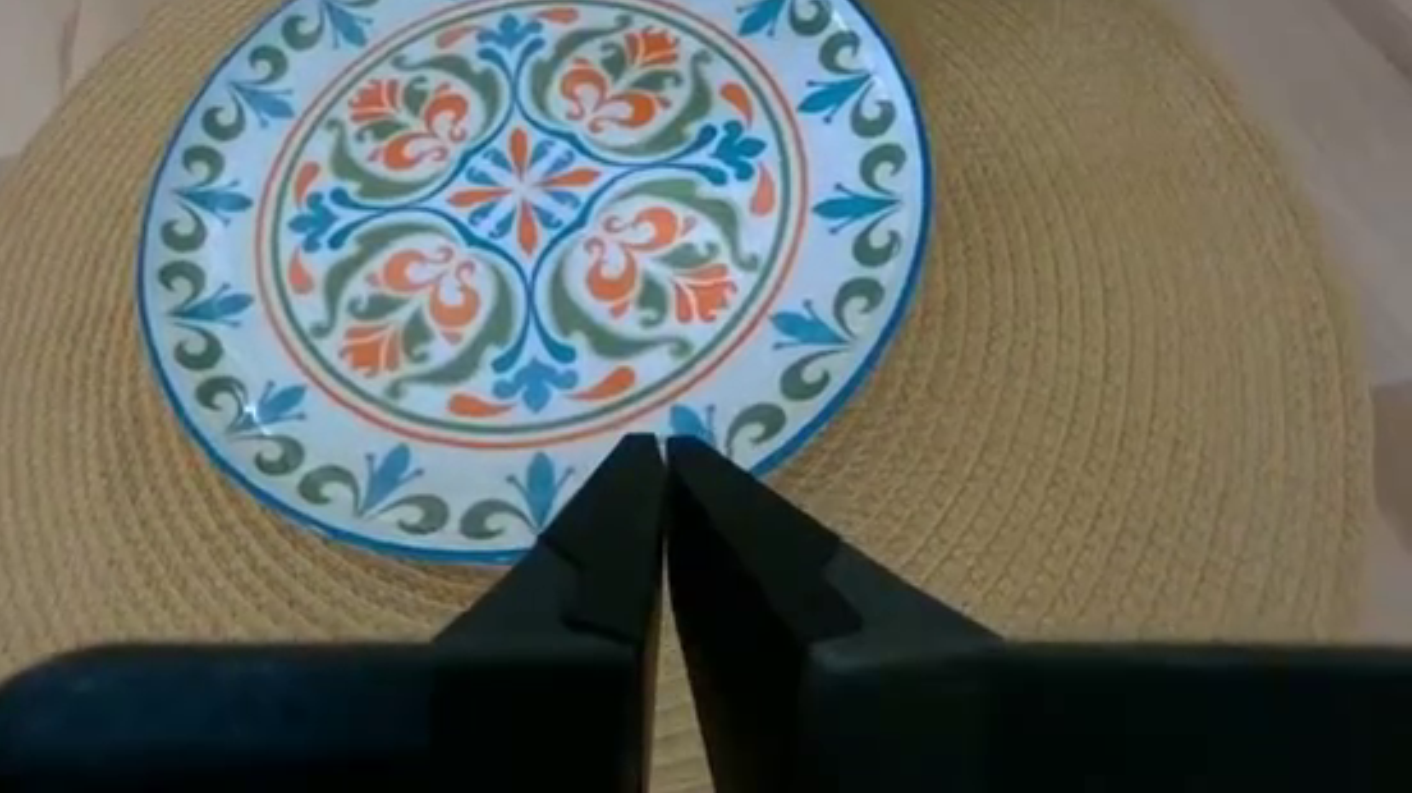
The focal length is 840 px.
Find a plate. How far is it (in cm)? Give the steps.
Position in the image: (530, 208)
Edge pixels: (151, 353), (904, 87)
Span in the image = √((904 − 151)² + (353 − 87)²) = 799 px
Physical span ≈ 20.0 cm
Distance = focal length × physical span ÷ span in the image = 840 × 20.0 ÷ 799 = 21.0 cm
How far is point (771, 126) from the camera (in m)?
0.226
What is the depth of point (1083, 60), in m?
0.231
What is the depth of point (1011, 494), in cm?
18.2
